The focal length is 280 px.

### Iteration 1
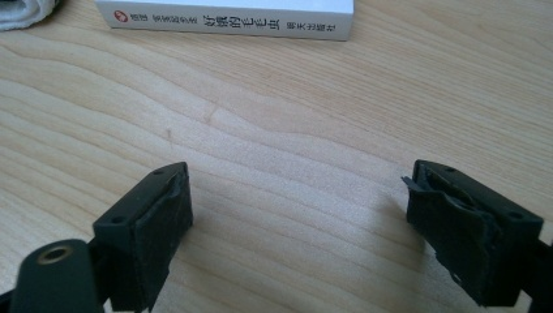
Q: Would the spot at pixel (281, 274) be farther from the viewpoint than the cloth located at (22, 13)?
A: No.
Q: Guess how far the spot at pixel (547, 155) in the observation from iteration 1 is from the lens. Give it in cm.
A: 11.5 cm.

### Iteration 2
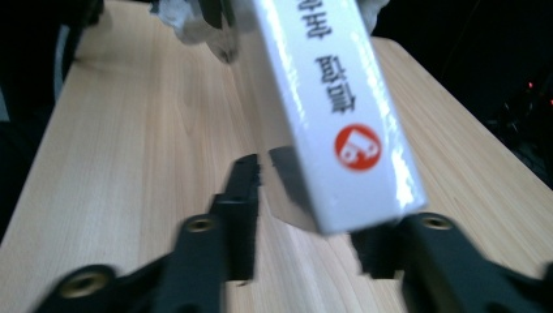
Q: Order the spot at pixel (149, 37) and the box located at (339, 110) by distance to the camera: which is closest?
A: The box located at (339, 110).
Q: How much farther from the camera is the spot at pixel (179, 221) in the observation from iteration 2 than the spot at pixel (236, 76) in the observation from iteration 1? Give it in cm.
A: 9.0 cm.

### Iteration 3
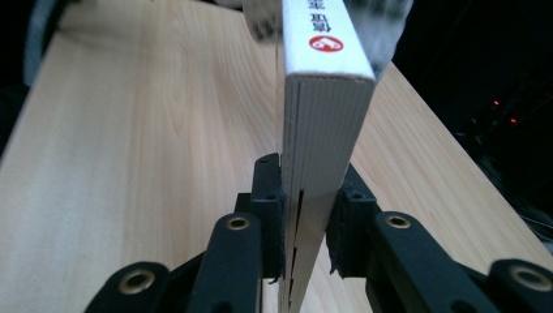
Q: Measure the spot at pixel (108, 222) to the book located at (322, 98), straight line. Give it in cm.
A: 20.8 cm.
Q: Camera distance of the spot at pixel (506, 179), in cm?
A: 144.5 cm.
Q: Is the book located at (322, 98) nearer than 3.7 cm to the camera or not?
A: No.
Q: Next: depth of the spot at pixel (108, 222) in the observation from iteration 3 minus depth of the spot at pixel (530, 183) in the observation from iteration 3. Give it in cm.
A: -109.0 cm.
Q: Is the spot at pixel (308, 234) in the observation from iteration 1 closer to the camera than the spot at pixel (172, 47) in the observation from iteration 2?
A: Yes.
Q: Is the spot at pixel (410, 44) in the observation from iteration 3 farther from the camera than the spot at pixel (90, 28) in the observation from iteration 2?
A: Yes.
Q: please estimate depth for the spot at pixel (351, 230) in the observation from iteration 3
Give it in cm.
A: 7.5 cm.
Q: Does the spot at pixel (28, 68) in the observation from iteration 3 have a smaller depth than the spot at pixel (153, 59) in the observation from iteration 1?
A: No.
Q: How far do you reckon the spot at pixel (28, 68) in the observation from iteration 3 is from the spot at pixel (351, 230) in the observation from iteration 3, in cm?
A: 37.8 cm.
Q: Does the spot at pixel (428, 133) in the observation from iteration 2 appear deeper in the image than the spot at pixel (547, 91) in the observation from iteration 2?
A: No.
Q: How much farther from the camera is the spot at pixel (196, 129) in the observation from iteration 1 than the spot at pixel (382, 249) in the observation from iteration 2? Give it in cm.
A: 4.8 cm.
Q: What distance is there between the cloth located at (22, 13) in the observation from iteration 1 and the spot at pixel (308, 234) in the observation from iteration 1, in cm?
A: 18.7 cm.
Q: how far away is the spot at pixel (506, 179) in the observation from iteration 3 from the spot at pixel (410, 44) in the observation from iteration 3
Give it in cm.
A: 85.2 cm.
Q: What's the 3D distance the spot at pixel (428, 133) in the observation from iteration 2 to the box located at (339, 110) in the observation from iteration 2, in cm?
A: 40.8 cm.
